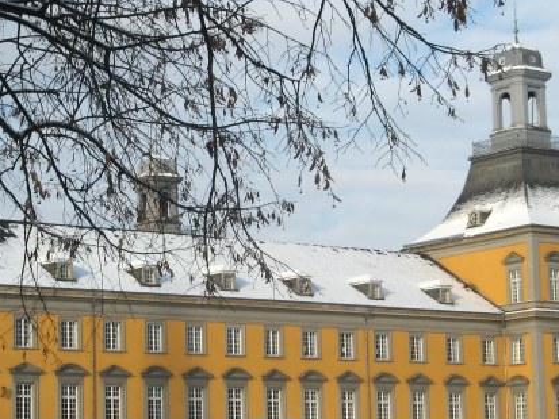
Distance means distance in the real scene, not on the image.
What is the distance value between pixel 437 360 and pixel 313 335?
7.13m

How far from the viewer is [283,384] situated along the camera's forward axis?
69882mm

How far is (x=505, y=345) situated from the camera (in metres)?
77.6

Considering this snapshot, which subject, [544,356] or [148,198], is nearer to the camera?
[148,198]

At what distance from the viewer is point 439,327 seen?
247ft

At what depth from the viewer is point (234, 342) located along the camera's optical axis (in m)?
68.8

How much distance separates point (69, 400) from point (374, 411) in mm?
15024

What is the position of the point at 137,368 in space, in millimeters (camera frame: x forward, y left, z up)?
(65705, 5754, -6438)

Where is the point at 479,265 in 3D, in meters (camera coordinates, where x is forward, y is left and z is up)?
(78.97, -9.70, -2.72)

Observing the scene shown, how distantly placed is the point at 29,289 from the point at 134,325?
8.40 meters

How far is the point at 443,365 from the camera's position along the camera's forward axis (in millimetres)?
75183

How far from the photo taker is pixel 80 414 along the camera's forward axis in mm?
64189

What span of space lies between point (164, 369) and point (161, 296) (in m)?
2.99

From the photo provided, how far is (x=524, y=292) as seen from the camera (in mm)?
76834

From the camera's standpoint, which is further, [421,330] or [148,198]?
[421,330]

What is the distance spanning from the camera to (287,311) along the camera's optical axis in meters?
70.4

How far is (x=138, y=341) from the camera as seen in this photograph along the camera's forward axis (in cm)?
6592

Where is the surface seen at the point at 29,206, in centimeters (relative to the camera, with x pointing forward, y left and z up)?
(1397, 215, 3)

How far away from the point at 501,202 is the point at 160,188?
220 ft

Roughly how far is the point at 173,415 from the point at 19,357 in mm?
7210

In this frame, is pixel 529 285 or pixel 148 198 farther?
pixel 529 285
